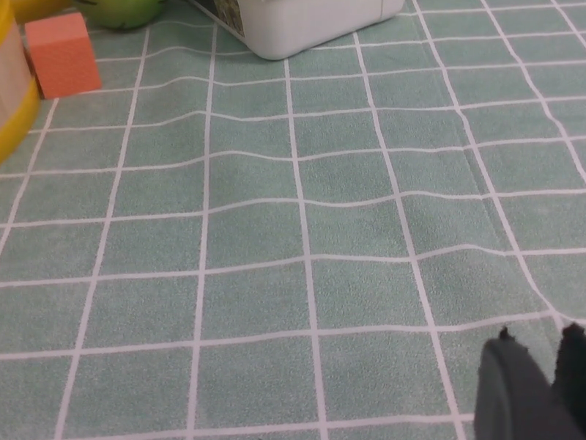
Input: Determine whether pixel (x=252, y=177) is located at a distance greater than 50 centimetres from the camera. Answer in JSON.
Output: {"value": false}
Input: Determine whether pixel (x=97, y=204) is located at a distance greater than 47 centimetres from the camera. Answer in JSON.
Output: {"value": false}
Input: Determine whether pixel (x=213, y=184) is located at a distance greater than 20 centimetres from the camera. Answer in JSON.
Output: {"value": true}
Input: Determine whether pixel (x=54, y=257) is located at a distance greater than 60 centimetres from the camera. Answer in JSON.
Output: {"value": false}
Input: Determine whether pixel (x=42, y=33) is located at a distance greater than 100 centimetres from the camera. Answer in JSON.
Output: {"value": false}
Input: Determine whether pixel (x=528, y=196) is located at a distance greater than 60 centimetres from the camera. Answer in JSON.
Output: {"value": false}
